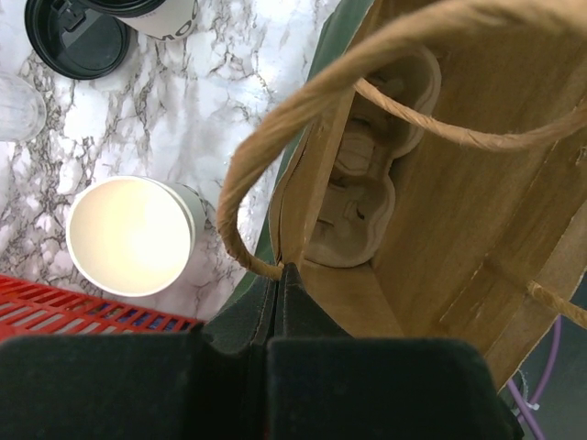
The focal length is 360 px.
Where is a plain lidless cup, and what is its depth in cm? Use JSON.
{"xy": [133, 229], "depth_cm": 26.7}
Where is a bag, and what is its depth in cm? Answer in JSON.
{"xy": [420, 225], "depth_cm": 26.1}
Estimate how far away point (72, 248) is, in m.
0.26
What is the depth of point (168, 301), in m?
0.40
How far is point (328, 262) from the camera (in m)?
0.35
